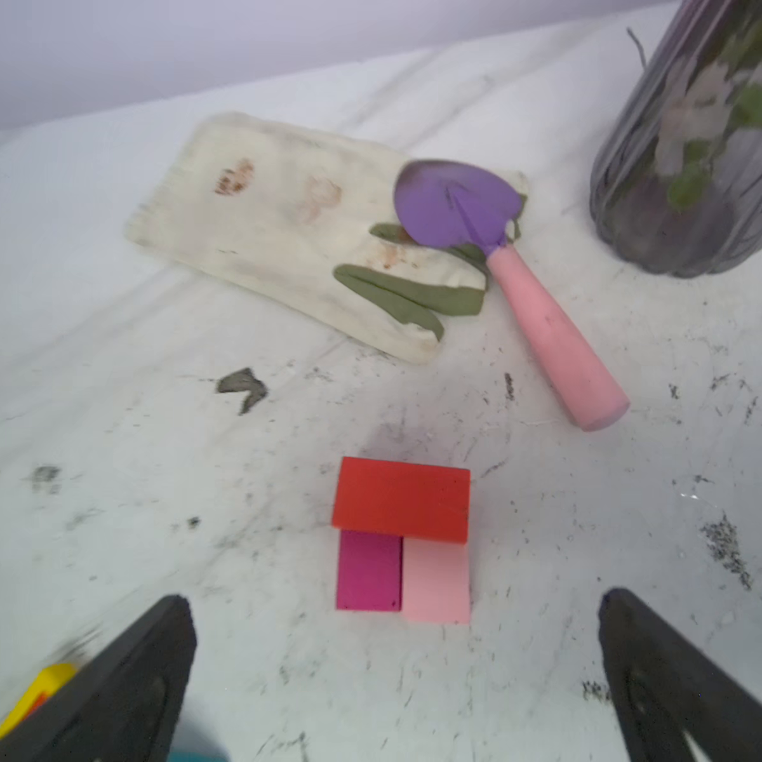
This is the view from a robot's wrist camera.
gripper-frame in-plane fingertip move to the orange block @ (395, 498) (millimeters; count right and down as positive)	+4, +47
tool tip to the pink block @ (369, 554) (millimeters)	107
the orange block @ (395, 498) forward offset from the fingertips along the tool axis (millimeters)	84
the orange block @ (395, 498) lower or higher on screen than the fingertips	higher
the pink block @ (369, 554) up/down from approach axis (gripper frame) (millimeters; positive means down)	+72
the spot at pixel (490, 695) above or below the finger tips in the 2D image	below
